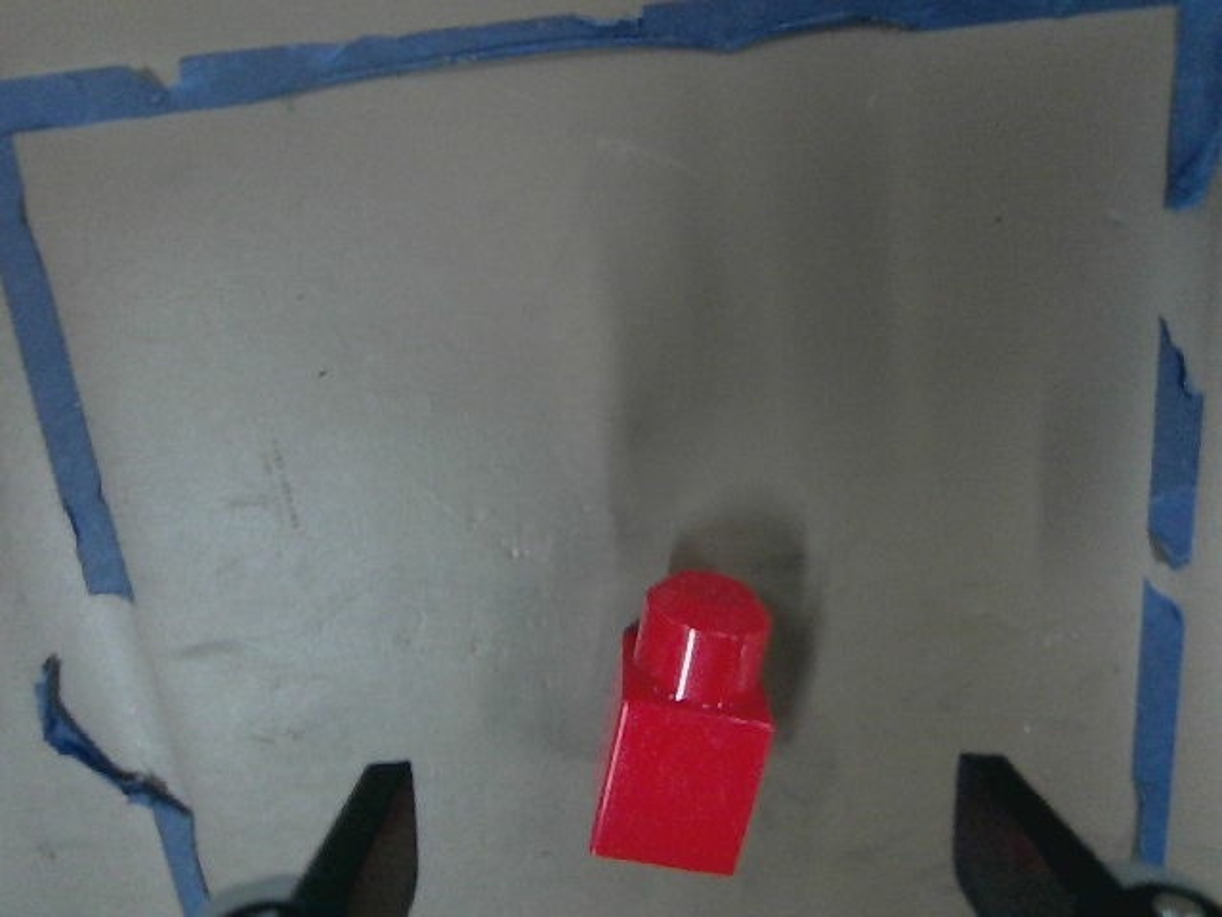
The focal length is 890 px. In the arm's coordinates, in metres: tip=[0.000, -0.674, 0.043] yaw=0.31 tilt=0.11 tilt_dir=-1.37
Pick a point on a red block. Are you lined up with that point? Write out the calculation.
Red block: at (694, 726)
Going straight down, the gripper lands at: (675, 730)
Error right in the image ≈ 0.003 m
Error up in the image ≈ 0.001 m
Image right, in the arm's axes = (cos(yaw), sin(yaw)) = (cos(0.31), sin(0.31)) = (0.952, 0.305)
Image up, in the arm's axes = (-sin(yaw), cos(yaw)) = (-0.305, 0.952)
Move = error right · image right + error up · image up = 0.003 · (0.952, 0.305) + 0.001 · (-0.305, 0.952) = (0.003, 0.002) m
Goal = tip + move = (0.000, -0.674) + (0.003, 0.002) = (0.003, -0.672) m
Distance to move = √(0.003² + 0.002²) = 0.004 m
Lined up (within 0.02 m)? 0.004 < 0.02, so yes
